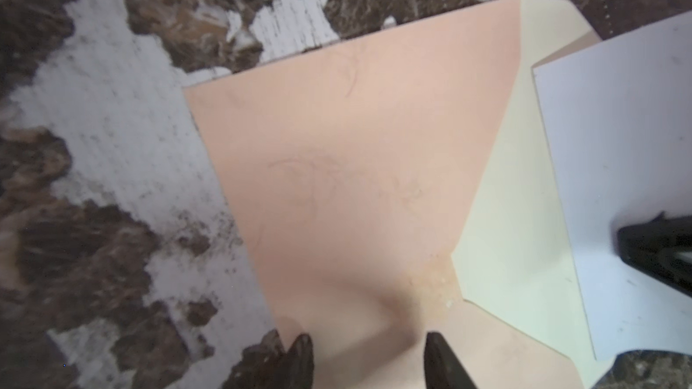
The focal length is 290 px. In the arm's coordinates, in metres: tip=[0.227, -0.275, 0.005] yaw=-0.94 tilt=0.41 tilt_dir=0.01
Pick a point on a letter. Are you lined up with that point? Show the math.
Letter: pixel (668, 137)
Where the gripper would land: (359, 336)
Error right in the image ≈ 0.105 m
Error up in the image ≈ 0.063 m
Image right, in the arm's axes = (cos(yaw), sin(yaw)) = (cos(-0.94), sin(-0.94)) = (0.590, -0.808)
Image up, in the arm's axes = (-sin(yaw), cos(yaw)) = (0.808, 0.590)
Move = error right × image right + error up × image up = 0.105 × (0.590, -0.808) + 0.063 × (0.808, 0.590) = (0.113, -0.048) m
Target = tip + move = (0.227, -0.275) + (0.113, -0.048) = (0.340, -0.323) m
Length of the move = √(0.113² + (-0.048)²) = 0.123 m
Lined up (within 0.02 m)? 0.123 ≥ 0.02, so no
